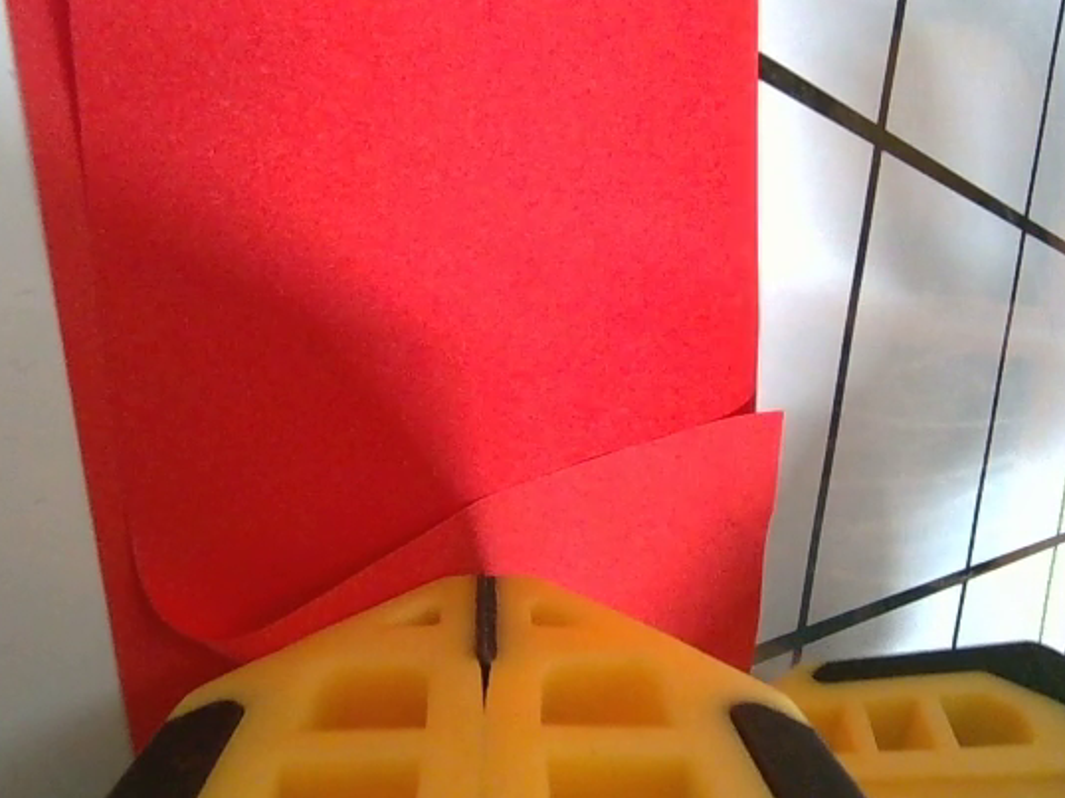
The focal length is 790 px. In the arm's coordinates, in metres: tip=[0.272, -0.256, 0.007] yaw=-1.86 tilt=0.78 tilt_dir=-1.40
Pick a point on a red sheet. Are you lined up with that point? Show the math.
Red sheet: pixel (390, 125)
Spot straight below the gripper: (471, 606)
Error right in the image ~ -0.011 m
Error up in the image ~ 0.056 m
Image right, in the arm's axes = (cos(yaw), sin(yaw)) = (cos(-1.86), sin(-1.86)) = (-0.285, -0.958)
Image up, in the arm's axes = (-sin(yaw), cos(yaw)) = (0.958, -0.285)
Move = error right * image right + error up * image up = -0.011 * (-0.285, -0.958) + 0.056 * (0.958, -0.285) = (0.057, -0.005) m
New position = tip + move = (0.272, -0.256) + (0.057, -0.005) = (0.329, -0.261) m
Length of the move = sqrt(0.057**2 + (-0.005)**2) = 0.057 m
Lined up (within 0.02 m)? 0.057 >= 0.02, so no
